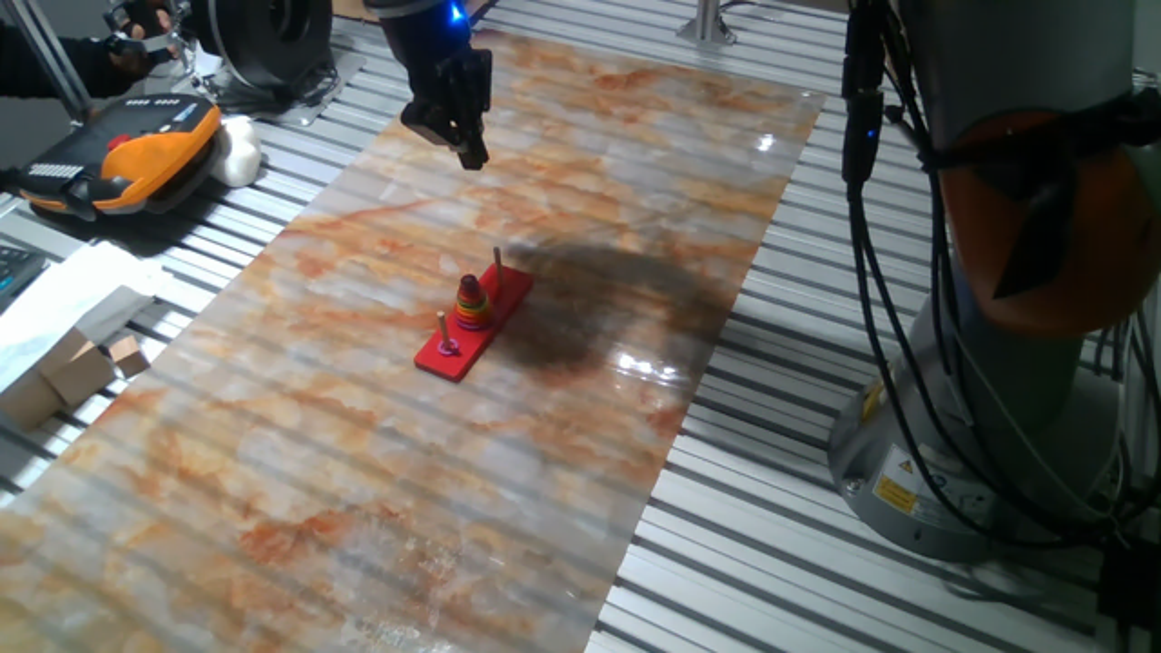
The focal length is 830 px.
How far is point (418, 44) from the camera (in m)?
0.721
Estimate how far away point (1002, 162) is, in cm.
48.4
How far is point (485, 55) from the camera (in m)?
0.810
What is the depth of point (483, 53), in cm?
81.1
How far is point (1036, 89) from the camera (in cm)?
46.3
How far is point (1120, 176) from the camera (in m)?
0.463
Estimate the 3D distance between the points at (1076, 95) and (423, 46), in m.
0.500
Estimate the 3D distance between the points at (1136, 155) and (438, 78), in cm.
54.2
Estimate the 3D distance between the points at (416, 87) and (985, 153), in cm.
48.1
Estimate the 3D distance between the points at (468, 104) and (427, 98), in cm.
5.8
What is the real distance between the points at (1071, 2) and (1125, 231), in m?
0.130
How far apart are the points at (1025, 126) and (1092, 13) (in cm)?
6.4
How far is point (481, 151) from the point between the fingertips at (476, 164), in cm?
1.4
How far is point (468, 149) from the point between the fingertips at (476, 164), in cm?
3.0
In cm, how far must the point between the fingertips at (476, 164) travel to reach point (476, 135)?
3.1
